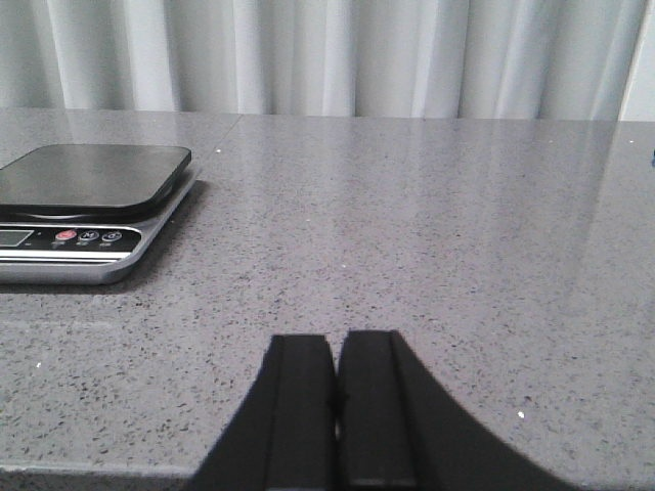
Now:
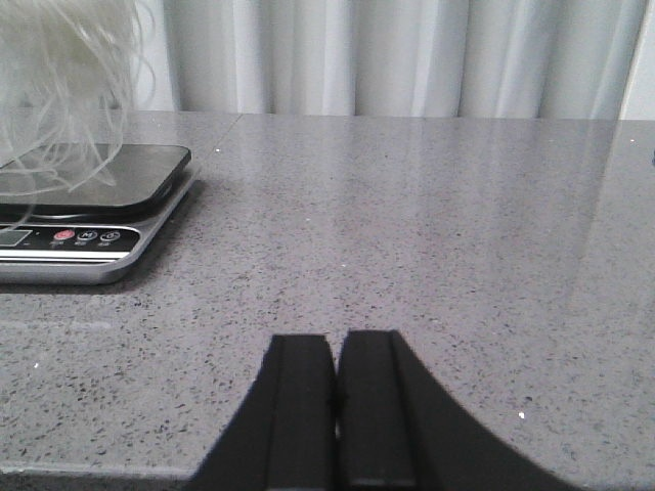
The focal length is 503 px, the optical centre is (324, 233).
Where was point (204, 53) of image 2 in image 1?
[204, 54]
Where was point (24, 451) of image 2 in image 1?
[26, 450]
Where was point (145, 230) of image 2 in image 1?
[147, 231]
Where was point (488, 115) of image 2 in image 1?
[488, 115]
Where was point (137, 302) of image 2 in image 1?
[139, 302]
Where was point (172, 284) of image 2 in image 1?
[173, 284]
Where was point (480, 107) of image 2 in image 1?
[480, 108]
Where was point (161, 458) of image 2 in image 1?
[162, 457]
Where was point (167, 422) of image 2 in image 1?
[168, 422]
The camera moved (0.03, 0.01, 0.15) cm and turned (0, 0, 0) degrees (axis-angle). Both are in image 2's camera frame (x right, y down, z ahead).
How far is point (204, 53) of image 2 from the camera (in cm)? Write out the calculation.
In image 1: (204, 54)
Lens distortion: small
Corrected for the turn = (204, 54) rotated by (0, 0, 0) degrees = (204, 54)
Disparity in y = 54 − 53 = 1 px, too small to triangulate
Depth by eye ≈ 74.6 cm
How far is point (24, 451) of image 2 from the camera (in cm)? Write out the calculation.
In image 1: (26, 450)
Lens distortion: small
Corrected for the turn = (26, 450) rotated by (0, 0, 0) degrees = (26, 450)
Disparity in x = 26 − 24 = 2 px, too small to triangulate
Depth by eye ≈ 20.1 cm
